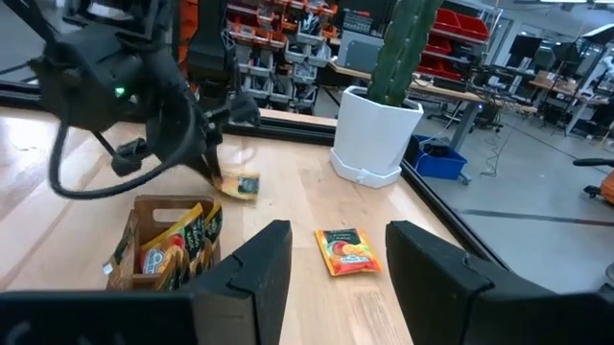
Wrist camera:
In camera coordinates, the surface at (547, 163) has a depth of 388.8 cm.
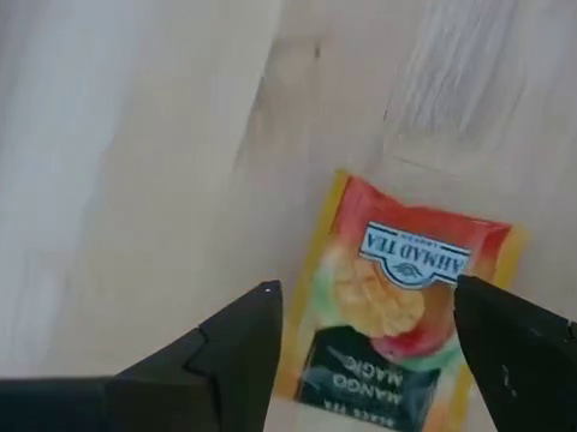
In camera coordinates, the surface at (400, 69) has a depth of 12.3 cm.
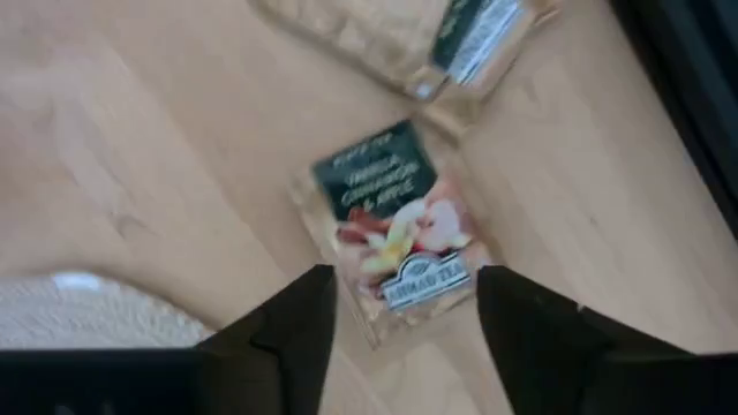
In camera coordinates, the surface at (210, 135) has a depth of 14.3 cm.
